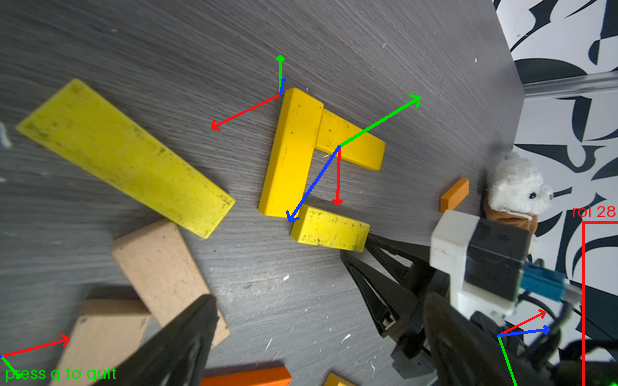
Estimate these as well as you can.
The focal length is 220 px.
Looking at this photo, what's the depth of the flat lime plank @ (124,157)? 4.2 inches.
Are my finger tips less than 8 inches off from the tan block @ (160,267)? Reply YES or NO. YES.
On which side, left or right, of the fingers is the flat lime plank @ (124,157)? Left.
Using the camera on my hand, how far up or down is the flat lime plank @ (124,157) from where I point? 2.0 inches up.
